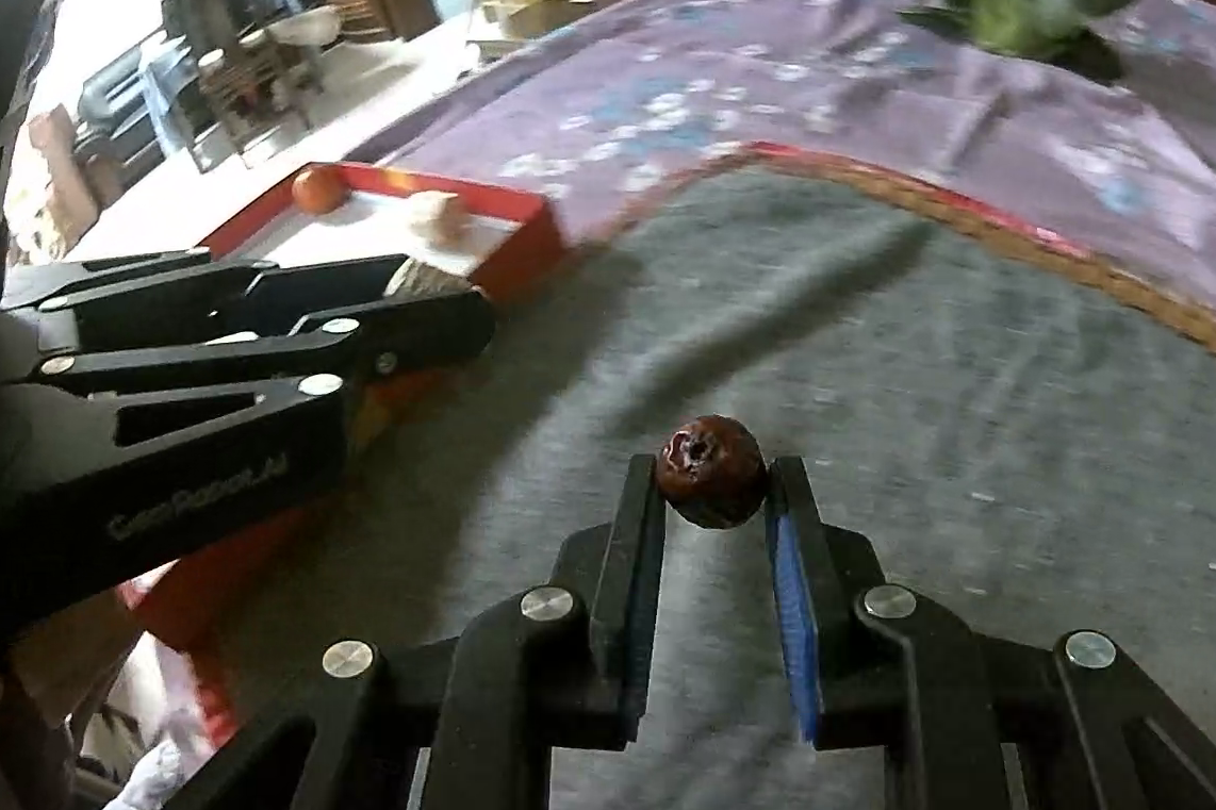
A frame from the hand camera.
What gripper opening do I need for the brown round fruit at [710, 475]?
19 mm
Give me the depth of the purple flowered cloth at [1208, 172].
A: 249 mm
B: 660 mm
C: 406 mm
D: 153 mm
A
